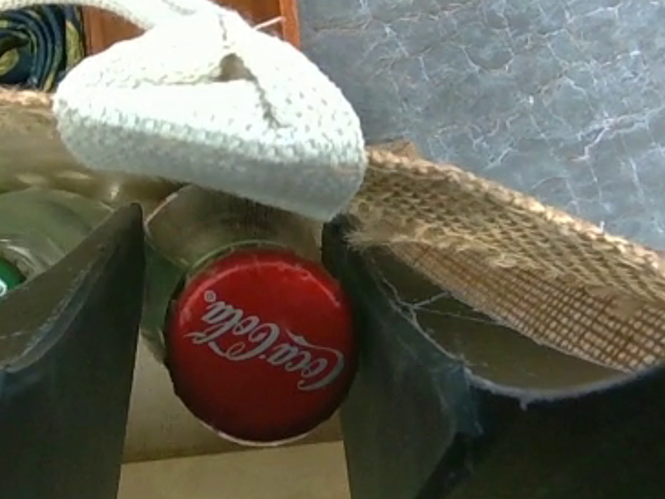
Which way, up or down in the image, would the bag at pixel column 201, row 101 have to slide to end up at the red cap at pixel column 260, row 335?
down
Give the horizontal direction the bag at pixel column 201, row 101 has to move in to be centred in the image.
right
